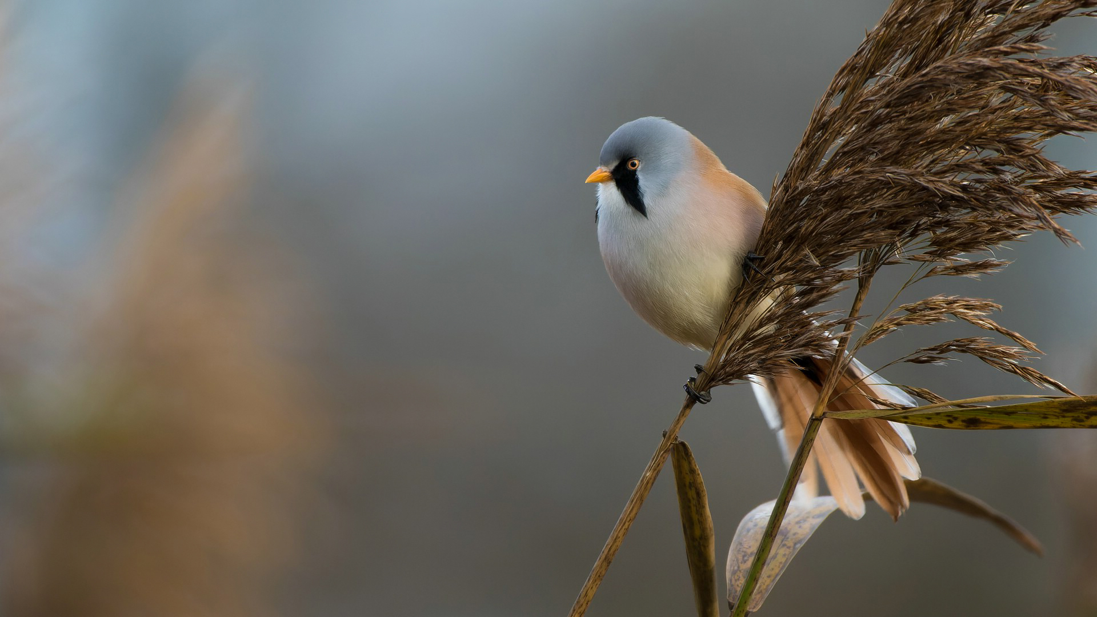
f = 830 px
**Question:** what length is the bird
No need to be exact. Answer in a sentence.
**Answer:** It measures roughly 0.16 m.

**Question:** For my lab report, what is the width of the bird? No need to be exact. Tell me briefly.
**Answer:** Around 0.05 m across.

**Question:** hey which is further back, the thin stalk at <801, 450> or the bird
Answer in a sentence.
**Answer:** The more distant is the bird.

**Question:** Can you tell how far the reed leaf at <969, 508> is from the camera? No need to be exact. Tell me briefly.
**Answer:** About 0.25 m.

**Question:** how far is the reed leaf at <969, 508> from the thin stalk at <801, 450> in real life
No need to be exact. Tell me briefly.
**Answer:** Estimated: 0.07 m.

